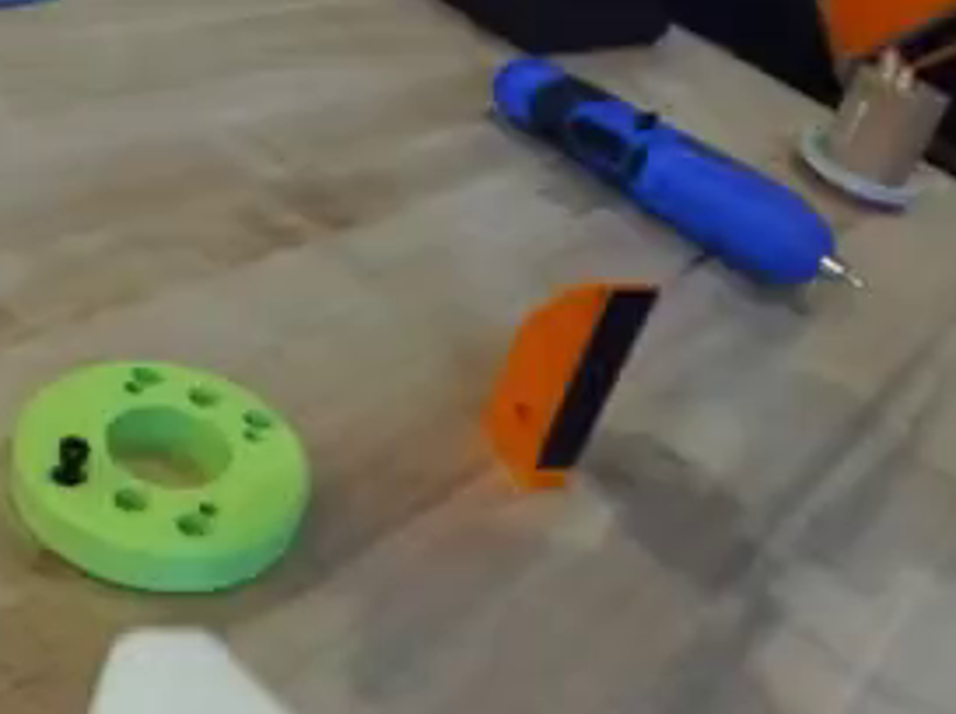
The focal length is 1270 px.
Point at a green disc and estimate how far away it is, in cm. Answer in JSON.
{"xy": [159, 474], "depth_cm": 39.8}
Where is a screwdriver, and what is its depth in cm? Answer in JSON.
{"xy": [744, 218], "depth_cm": 64.0}
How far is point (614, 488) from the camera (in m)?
0.476
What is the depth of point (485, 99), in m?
0.734
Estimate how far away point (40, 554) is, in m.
0.361
